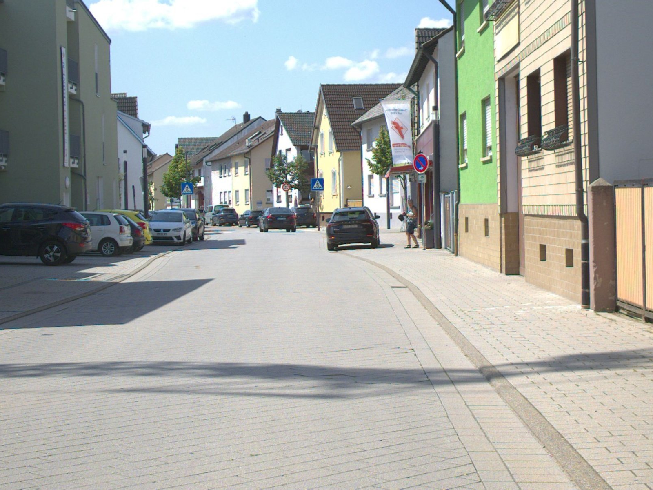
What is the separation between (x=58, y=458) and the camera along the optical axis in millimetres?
8407

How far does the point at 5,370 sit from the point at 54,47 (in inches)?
1659

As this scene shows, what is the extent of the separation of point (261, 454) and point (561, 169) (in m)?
14.1

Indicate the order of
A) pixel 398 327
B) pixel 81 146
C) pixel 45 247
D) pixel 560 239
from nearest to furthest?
pixel 398 327
pixel 560 239
pixel 45 247
pixel 81 146

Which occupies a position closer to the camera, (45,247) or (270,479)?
(270,479)

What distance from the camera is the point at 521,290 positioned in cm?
2307

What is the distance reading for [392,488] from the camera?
7.41 m

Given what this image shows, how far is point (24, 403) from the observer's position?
1051 centimetres

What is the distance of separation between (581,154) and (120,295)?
9456 millimetres

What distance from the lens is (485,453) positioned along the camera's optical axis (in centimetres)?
860

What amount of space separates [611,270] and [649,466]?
10.4 m

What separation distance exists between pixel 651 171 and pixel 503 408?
8597 mm

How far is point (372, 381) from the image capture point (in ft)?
39.0

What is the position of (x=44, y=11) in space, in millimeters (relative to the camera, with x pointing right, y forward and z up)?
(-10840, 53608, 8921)

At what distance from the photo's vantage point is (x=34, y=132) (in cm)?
5376

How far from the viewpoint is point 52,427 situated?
9.39 metres

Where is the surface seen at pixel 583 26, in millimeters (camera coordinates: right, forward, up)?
(3565, 19450, 3006)

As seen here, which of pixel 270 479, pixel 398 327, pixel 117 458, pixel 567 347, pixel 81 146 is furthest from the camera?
pixel 81 146

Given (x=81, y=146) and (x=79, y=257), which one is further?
(x=81, y=146)

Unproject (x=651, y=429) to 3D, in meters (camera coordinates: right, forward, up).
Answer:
(2.09, 9.00, -1.17)

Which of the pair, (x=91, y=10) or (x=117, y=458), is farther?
(x=91, y=10)

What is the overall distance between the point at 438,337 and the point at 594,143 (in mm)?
4243

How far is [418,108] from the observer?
57.7 meters
